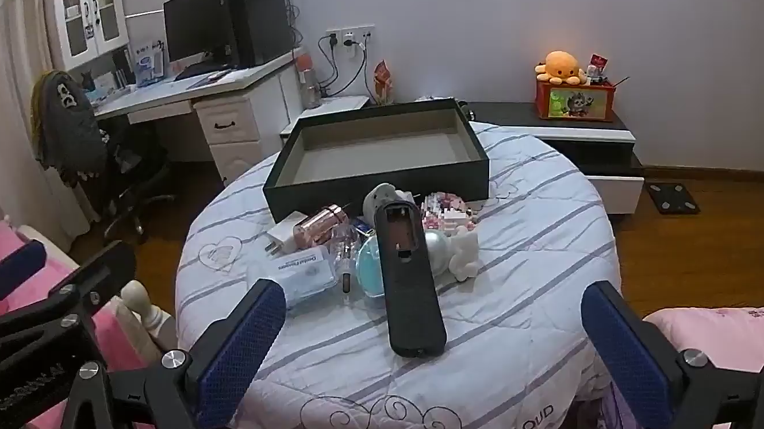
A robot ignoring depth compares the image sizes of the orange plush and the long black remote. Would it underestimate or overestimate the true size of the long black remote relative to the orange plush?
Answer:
overestimate
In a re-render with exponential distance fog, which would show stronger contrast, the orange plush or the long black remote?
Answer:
the long black remote
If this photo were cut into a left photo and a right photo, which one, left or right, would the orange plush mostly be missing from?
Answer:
left
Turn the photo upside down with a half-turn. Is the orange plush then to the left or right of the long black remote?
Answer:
left
